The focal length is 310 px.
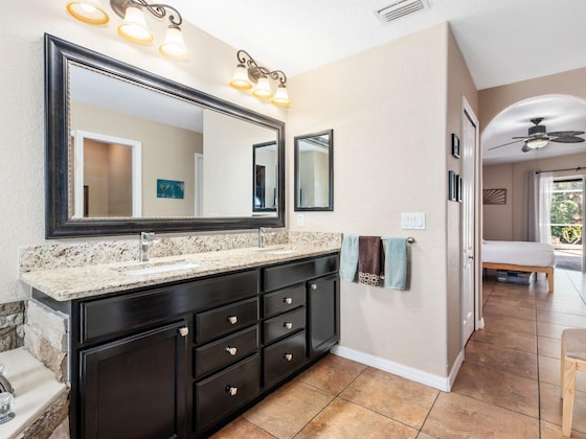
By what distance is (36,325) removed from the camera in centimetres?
133

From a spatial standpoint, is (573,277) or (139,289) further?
(573,277)

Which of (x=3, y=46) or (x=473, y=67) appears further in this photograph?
(x=473, y=67)

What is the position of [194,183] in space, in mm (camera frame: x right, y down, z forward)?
(-693, -253, 2183)

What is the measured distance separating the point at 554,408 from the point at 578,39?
2577mm

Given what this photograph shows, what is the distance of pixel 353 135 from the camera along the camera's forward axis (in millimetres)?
2533

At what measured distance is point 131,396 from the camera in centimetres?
127

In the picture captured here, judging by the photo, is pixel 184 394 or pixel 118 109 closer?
pixel 184 394

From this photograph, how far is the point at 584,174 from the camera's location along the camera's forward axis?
6.65m

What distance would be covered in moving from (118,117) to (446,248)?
7.27 feet

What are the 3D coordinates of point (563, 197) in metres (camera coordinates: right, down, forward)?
(6.55, -0.55, 7.50)

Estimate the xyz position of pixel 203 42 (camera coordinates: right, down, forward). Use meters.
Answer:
(-0.63, -1.26, 2.21)

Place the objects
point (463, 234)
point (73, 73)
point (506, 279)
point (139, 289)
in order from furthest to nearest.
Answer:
1. point (506, 279)
2. point (463, 234)
3. point (73, 73)
4. point (139, 289)

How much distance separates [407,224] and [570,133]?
393 cm

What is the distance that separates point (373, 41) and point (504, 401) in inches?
104

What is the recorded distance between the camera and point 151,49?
1905mm

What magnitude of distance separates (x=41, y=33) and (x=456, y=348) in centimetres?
321

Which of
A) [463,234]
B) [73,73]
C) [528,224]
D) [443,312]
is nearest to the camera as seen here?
[73,73]

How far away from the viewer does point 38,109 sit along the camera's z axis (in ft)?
4.87

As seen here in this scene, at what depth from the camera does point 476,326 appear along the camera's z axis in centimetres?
321

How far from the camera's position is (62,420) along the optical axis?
110cm

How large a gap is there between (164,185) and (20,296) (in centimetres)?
92

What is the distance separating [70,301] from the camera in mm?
1119
